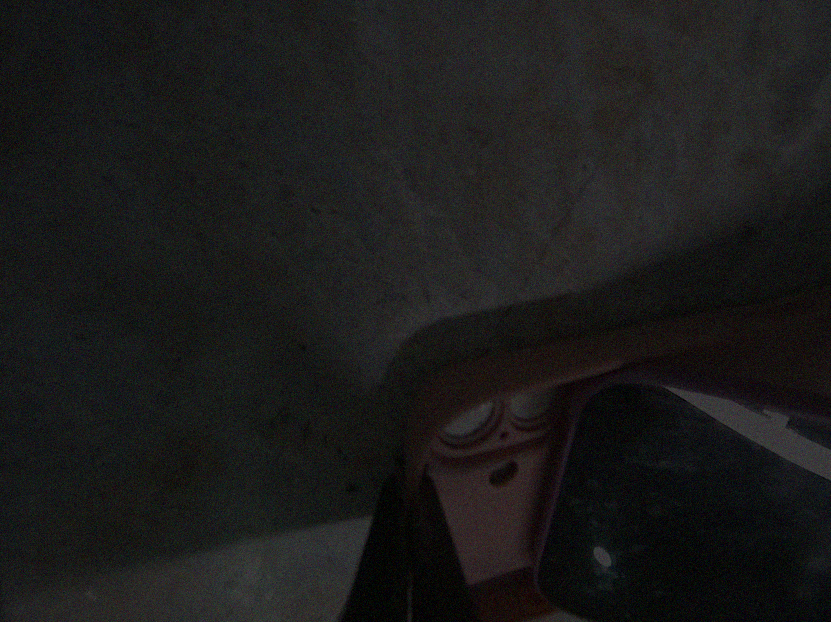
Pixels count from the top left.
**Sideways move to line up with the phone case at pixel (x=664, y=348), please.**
2.2 inches to the right

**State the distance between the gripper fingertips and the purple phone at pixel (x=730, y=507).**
2.7 inches

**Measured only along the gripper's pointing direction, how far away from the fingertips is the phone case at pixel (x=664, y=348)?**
0.5 inches

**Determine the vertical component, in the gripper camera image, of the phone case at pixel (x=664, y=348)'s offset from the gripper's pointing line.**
1.1 inches up

